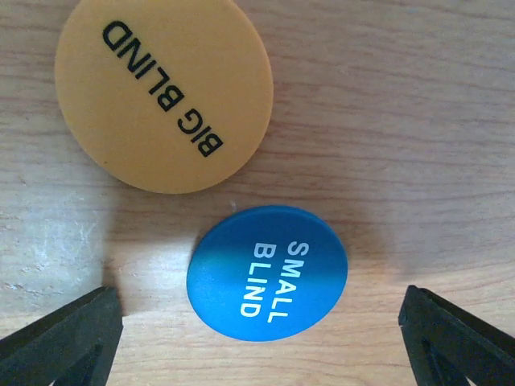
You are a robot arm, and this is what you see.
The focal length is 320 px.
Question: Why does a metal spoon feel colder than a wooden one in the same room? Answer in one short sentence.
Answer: Metal conducts heat away from the hand faster than wood does.

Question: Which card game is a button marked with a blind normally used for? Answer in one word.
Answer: Poker

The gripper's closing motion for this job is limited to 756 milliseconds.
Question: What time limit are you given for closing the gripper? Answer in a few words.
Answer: 756 milliseconds

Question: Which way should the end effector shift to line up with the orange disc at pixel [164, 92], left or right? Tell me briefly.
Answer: Left, as far as I can tell.

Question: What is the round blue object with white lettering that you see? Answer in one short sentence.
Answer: It is a small blind button.

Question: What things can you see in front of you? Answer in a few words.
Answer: Two poker blind buttons, wooden surface, gripper fingers

